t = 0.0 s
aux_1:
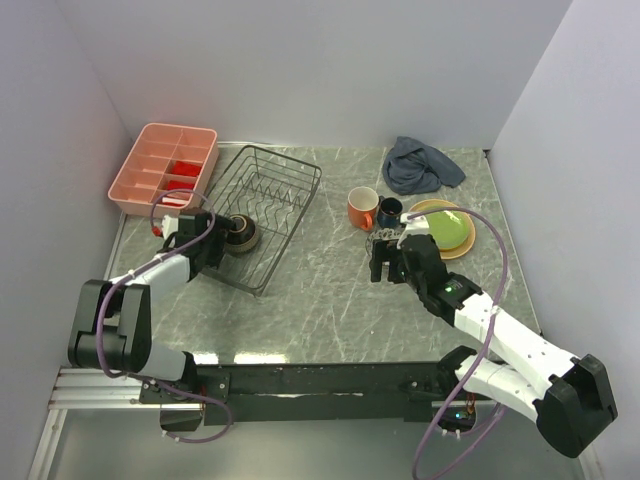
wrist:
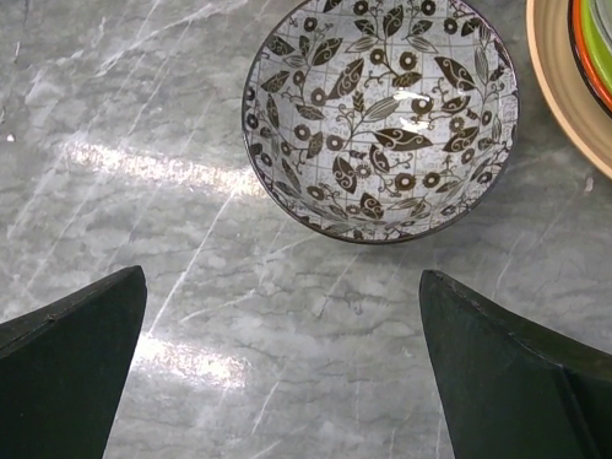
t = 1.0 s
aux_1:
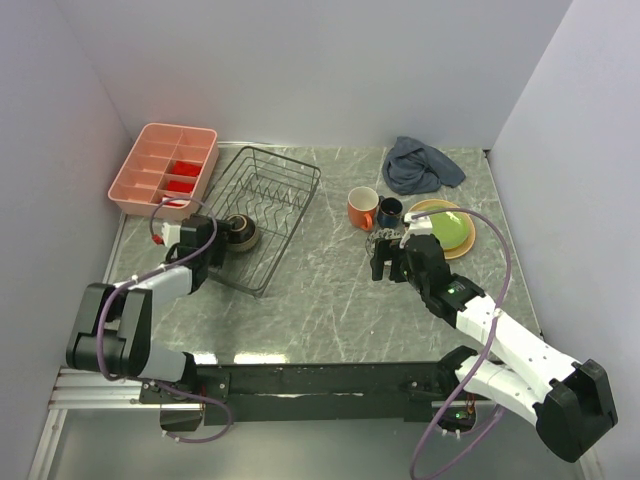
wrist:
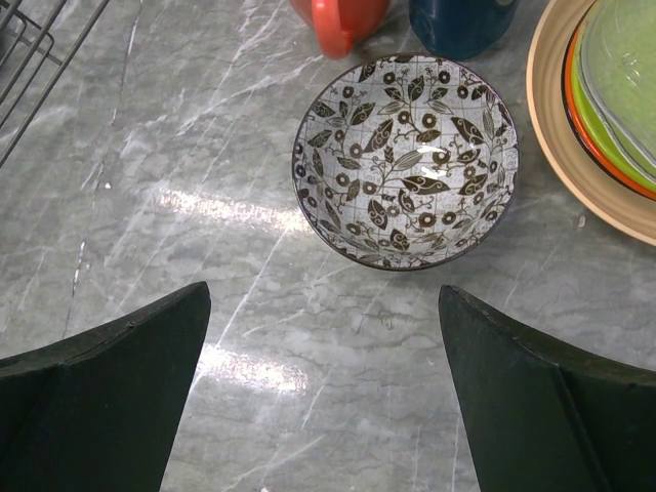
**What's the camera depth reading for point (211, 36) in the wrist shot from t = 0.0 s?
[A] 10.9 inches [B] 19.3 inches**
A

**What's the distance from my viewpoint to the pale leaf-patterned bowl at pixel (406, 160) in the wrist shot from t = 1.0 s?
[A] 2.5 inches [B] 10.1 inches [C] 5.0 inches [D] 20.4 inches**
B

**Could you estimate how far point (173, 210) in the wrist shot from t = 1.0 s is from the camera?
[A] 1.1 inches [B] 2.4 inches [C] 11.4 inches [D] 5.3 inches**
C

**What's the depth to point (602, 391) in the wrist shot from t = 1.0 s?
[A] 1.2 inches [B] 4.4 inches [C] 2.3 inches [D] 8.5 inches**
C

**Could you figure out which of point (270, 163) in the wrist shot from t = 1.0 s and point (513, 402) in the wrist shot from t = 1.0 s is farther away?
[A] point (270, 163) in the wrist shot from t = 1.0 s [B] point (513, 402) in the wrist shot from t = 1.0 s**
A

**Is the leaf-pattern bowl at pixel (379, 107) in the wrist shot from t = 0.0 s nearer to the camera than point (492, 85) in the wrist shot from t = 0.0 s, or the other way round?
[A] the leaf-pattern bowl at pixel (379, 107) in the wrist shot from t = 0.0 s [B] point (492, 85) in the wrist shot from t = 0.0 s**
B

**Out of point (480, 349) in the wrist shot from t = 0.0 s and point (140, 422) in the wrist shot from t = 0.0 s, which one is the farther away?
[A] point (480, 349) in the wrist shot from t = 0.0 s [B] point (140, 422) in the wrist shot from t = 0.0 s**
B

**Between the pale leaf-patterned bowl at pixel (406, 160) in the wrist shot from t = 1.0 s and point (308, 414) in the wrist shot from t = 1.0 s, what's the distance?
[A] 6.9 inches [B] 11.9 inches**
A

